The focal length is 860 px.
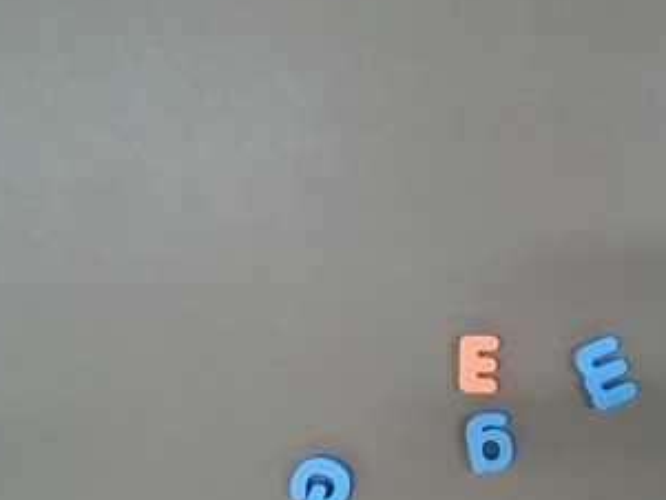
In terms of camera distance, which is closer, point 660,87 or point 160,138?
point 660,87

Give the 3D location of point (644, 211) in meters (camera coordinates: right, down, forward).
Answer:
(0.169, -0.021, 0.451)

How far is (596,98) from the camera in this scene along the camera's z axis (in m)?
0.450

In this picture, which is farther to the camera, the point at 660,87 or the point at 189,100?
the point at 189,100

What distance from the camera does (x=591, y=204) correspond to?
0.454 metres

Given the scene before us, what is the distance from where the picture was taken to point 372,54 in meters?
0.463

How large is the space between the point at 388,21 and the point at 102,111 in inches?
6.32

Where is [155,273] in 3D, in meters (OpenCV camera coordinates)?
(-0.096, 0.013, 0.484)

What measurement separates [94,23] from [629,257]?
0.313 meters

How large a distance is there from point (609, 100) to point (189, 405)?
285 mm

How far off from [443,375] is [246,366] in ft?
0.358

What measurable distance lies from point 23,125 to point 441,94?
8.89 inches

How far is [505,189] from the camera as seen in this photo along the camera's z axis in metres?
0.459

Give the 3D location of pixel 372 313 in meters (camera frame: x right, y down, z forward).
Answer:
(0.022, 0.035, 0.472)

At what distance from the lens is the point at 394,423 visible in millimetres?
474

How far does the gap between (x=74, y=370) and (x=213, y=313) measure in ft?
0.279

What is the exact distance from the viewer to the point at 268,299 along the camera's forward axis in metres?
0.478

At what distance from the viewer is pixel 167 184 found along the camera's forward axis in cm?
48.0

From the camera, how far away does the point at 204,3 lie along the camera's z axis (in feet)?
1.547

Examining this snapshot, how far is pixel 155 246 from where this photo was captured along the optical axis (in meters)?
0.483
